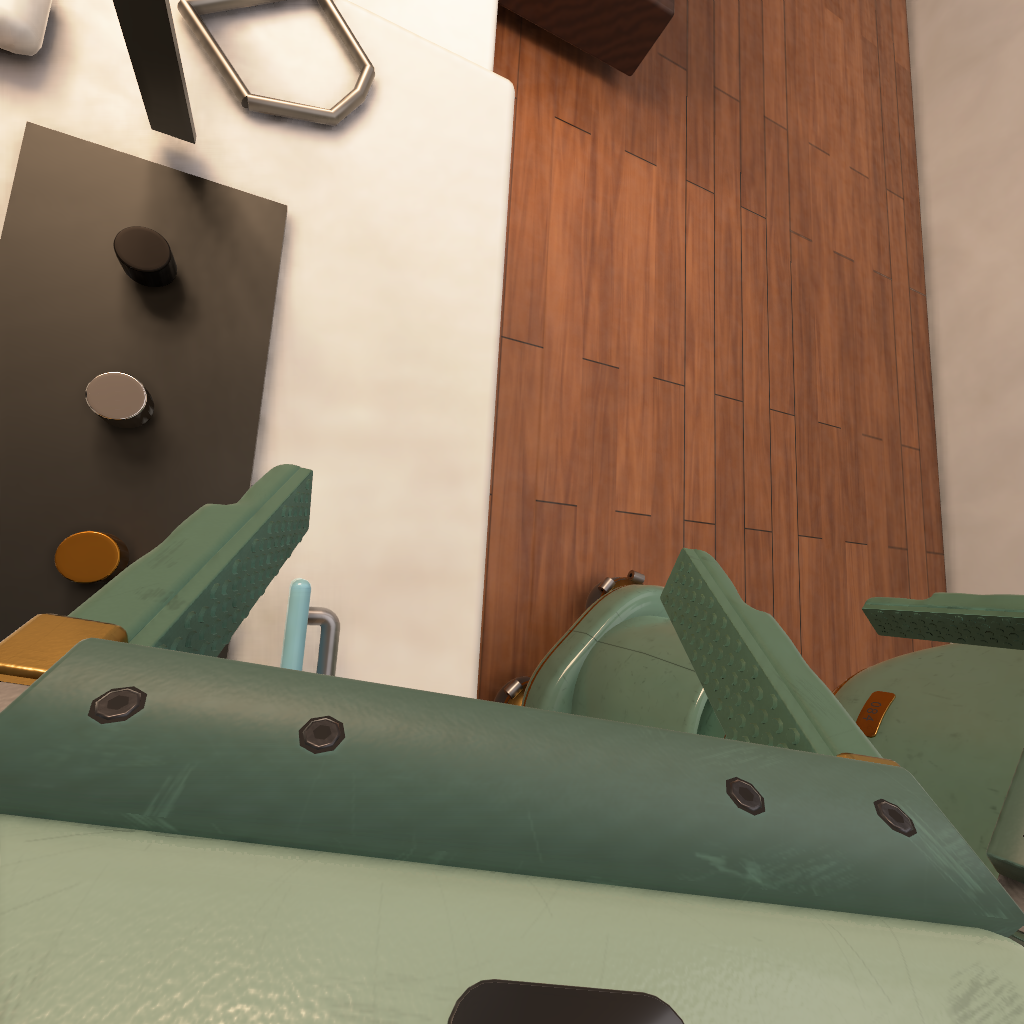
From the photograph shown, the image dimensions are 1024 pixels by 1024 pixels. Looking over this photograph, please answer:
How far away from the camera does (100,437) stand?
0.292 meters

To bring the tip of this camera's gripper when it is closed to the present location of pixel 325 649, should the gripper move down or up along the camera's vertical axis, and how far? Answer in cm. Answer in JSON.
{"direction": "down", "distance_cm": 6.6}

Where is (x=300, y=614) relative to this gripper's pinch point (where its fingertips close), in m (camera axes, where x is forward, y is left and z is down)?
(0.102, 0.103, 0.044)

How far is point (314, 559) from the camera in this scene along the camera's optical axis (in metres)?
0.339

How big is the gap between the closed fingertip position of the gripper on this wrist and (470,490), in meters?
0.241

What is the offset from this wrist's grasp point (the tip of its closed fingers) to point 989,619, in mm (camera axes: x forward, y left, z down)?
(70, -215, 40)

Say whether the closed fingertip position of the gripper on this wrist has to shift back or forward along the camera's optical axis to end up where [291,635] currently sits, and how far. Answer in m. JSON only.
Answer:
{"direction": "forward", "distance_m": 0.100}

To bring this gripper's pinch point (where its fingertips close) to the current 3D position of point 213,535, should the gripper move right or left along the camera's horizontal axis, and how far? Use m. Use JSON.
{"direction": "left", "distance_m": 0.056}

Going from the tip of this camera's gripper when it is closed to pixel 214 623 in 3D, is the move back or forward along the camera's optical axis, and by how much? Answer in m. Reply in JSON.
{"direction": "back", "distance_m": 0.057}

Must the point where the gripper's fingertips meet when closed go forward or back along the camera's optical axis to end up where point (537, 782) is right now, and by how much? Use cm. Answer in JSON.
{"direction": "back", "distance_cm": 9.7}

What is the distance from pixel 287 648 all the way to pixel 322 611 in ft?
0.091

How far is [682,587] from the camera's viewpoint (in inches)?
5.89

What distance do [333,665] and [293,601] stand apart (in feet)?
0.146

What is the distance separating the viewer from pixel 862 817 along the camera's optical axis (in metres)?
0.062

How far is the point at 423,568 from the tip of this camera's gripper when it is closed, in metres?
0.227

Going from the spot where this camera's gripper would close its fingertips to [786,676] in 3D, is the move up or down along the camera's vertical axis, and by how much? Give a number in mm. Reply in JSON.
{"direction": "down", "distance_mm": 27}

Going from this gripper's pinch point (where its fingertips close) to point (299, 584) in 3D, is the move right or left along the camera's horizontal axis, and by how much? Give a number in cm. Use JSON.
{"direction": "left", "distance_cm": 10.5}

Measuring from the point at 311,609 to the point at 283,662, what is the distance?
0.031 metres

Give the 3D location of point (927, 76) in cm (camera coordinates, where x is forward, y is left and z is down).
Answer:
(223.0, -184.3, -193.1)

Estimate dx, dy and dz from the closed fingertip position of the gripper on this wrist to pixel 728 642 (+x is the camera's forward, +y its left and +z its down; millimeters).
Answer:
(-31, -56, 24)
